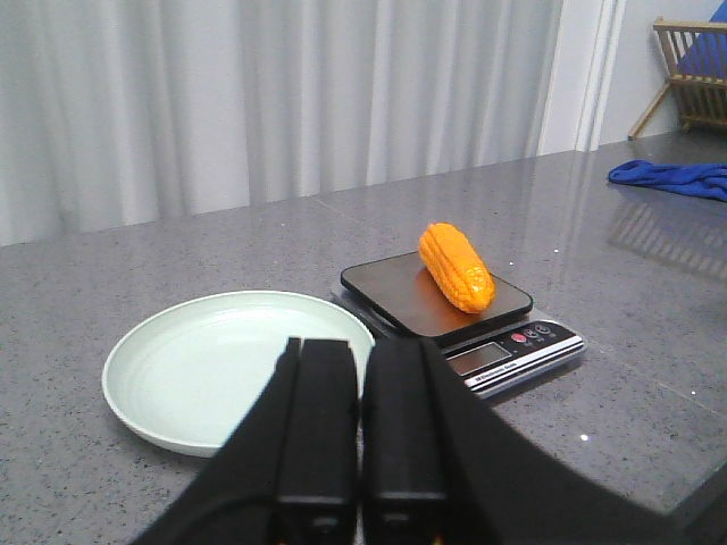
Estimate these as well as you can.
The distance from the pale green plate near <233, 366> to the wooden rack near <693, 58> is 129.4 cm.
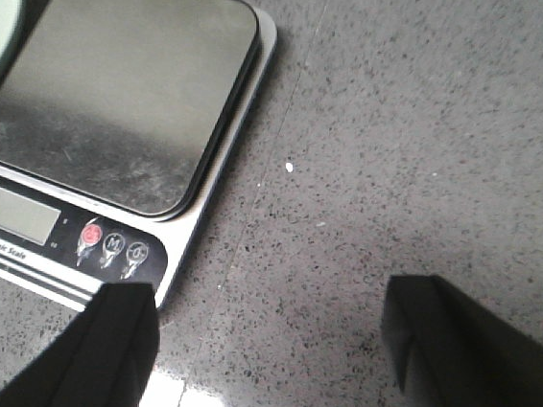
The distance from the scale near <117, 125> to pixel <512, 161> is 22.8 cm.
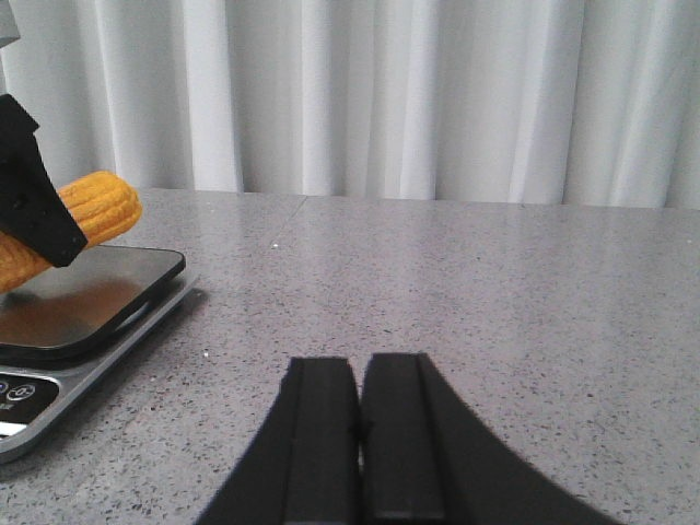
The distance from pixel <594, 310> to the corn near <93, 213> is 35.3 cm.
